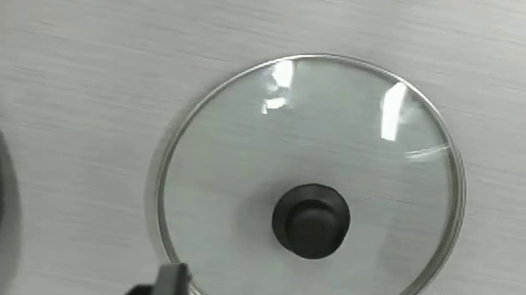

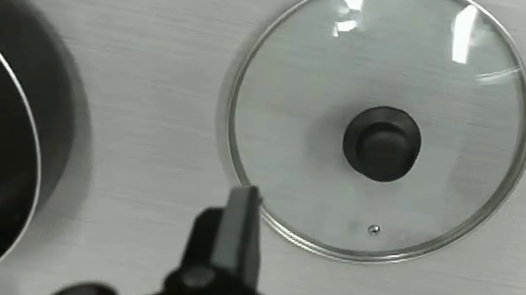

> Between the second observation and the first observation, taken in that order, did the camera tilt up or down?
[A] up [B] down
A
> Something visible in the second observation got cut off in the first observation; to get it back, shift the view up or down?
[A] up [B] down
B
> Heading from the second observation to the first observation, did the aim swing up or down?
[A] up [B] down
A
